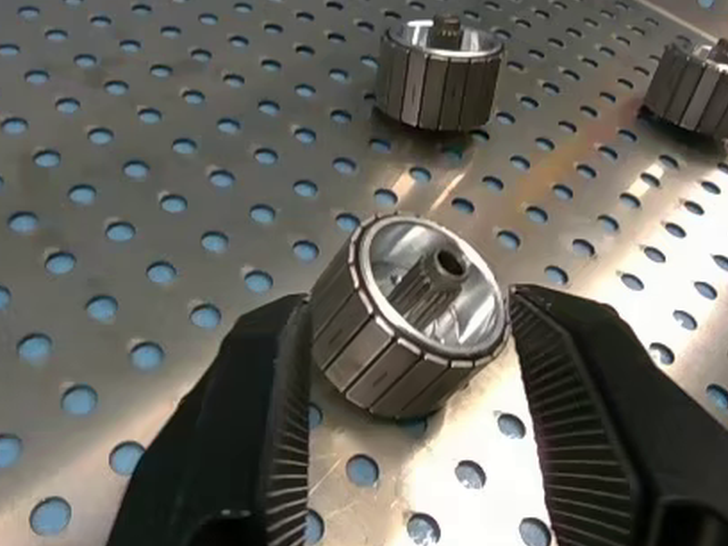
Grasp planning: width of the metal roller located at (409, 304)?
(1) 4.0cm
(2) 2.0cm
1

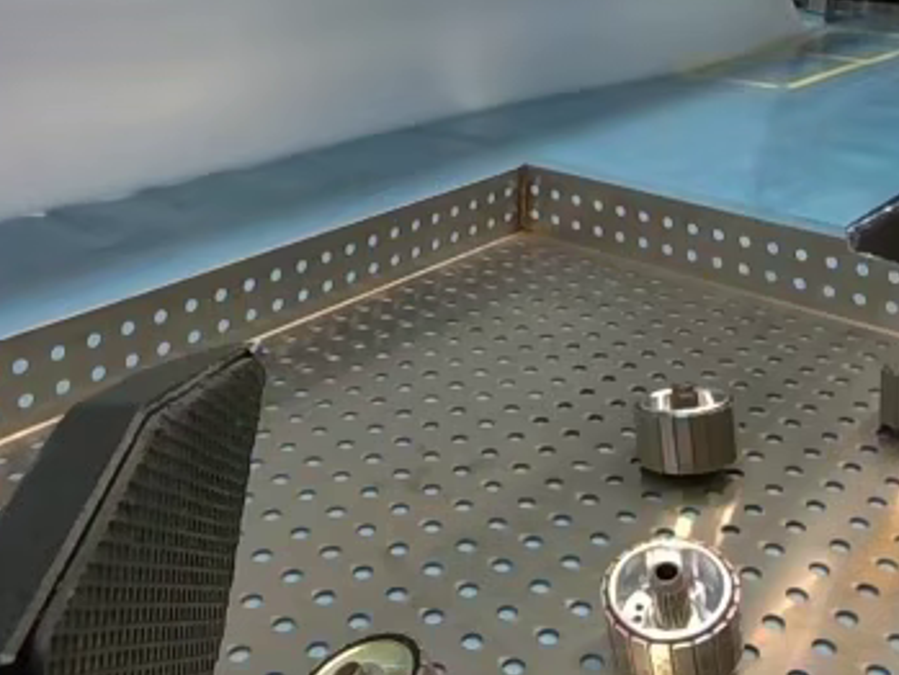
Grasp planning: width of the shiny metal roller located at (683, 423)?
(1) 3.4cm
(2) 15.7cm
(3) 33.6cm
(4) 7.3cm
1

